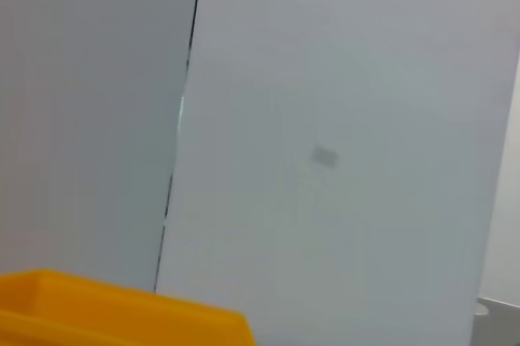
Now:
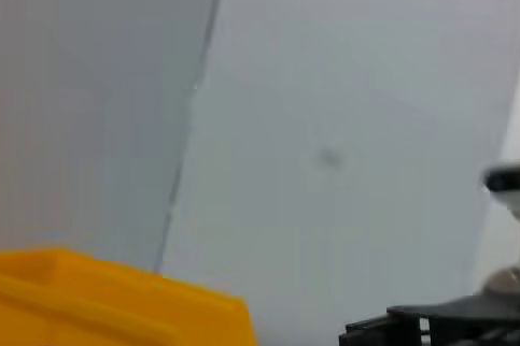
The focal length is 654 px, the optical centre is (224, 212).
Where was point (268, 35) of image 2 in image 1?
[256, 35]
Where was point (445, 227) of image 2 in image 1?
[451, 224]
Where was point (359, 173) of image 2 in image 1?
[358, 173]
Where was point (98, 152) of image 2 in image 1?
[83, 165]
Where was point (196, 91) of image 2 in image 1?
[184, 97]
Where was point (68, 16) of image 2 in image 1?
[42, 23]
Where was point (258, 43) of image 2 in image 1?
[246, 44]
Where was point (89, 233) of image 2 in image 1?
[79, 251]
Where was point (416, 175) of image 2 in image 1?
[418, 172]
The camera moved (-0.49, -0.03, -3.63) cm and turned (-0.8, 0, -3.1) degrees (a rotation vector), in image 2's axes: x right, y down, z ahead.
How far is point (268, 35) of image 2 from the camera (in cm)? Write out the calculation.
Match in image 1: (256, 35)
Lens distortion: small
Without the rotation = (256, 35) rotated by (0.8, 0, 3.1) degrees = (266, 27)
Disparity in y = 27 - 35 = -8 px, too small to triangulate
Depth ≈ 87.3 cm
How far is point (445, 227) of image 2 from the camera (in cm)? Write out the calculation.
Match in image 1: (451, 224)
Lens distortion: small
Without the rotation = (451, 224) rotated by (0.8, 0, 3.1) degrees = (450, 227)
Disparity in x = 450 - 445 = 5 px, too small to triangulate
Depth ≈ 83.7 cm
